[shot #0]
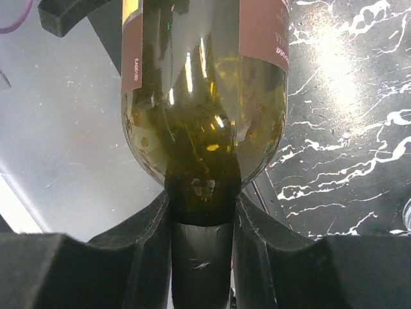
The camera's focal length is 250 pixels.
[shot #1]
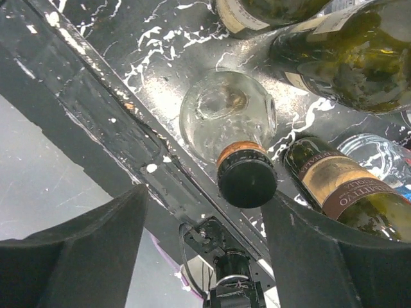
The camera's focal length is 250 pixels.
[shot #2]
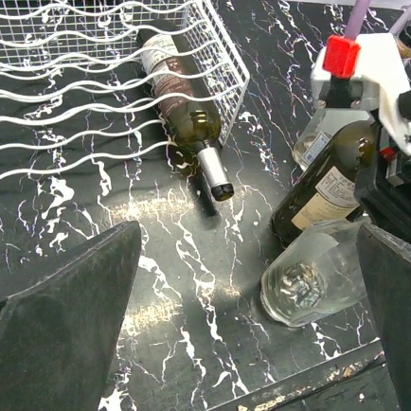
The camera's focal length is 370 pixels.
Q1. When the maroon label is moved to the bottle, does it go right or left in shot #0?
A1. right

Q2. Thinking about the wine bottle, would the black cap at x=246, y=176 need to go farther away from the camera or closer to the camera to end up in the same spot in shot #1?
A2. farther

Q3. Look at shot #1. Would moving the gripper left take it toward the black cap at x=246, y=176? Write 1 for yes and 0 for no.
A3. 0

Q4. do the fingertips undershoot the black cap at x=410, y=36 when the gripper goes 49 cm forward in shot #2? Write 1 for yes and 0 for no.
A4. 0

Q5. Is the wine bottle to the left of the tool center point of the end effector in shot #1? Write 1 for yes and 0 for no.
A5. 0

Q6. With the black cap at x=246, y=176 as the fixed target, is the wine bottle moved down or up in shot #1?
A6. down

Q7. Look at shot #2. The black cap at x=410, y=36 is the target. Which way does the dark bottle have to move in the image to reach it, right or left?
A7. right

